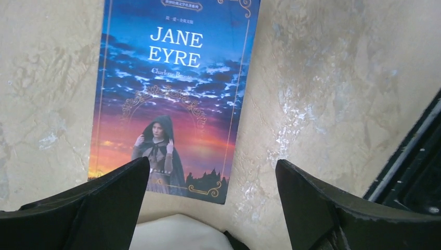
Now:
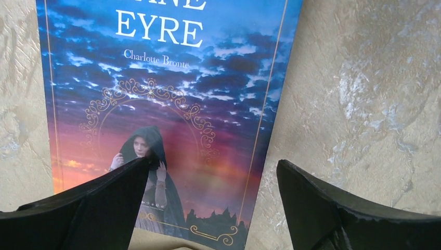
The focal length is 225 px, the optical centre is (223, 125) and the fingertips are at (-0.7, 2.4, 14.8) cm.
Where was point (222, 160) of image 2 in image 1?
[210, 135]
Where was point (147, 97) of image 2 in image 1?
[164, 96]
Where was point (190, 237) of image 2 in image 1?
[188, 194]
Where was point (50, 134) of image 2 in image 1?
[94, 122]
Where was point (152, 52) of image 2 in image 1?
[169, 70]
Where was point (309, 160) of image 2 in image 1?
[264, 141]
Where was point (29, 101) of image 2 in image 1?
[71, 104]
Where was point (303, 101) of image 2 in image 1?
[258, 103]
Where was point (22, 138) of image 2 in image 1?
[60, 132]
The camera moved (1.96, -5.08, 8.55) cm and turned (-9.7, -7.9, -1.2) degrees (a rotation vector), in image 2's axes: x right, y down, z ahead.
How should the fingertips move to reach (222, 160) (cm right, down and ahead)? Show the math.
Same point in image 1: (210, 135)
Lens distortion: small
Corrected for the turn = (210, 135) rotated by (9.7, 7.9, 1.2) degrees = (241, 97)
Parallax in y = 97 − 160 = -63 px
Pixels from centre = 97 − 125 = -28 px
Depth = (focal length × move down − pixels from centre × move ahead) ÷ parallax = (225 × (-5.08) − (-28) × 8.55) ÷ (-63) = (-1143 − (-239.4)) ÷ (-63) = -903.6 ÷ (-63) = 14.3 cm
Right of the camera = (x − centre x) × depth ÷ focal length = (222 − 223) × 14.3 ÷ 225 = -0.1 cm
Down from the camera = (y − centre y) × depth ÷ focal length = (160 − 125) × 14.3 ÷ 225 = 2.2 cm
Offset = (right, down, depth) − fingertips = (-0.1, 2.2, 14.3) − (-0.7, 2.4, 14.8) = (0.6, -0.2, -0.5) cm
If I closed now, would that point be between the fingertips? yes
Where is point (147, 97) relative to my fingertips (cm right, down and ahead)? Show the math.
Same point in image 1: (164, 96)
Lens distortion: small
Corrected for the turn = (164, 96) rotated by (9.7, 7.9, 1.2) degrees = (196, 56)
Parallax in x = 196 − 147 = 49 px
Pixels from centre = 196 − 223 = -27 px
Depth = (focal length × move right − pixels from centre × move ahead) ÷ parallax = (225 × 1.96 − (-27) × 8.55) ÷ 49 = (441 − (-230.85)) ÷ 49 = 671.85 ÷ 49 = 13.7 cm
Right of the camera = (x − centre x) × depth ÷ focal length = (147 − 223) × 13.7 ÷ 225 = -4.6 cm
Down from the camera = (y − centre y) × depth ÷ focal length = (97 − 125) × 13.7 ÷ 225 = -1.7 cm
Offset = (right, down, depth) − fingertips = (-4.6, -1.7, 13.7) − (-0.7, 2.4, 14.8) = (-3.9, -4.1, -1.1) cm
If I closed now, would that point be between the fingertips? no
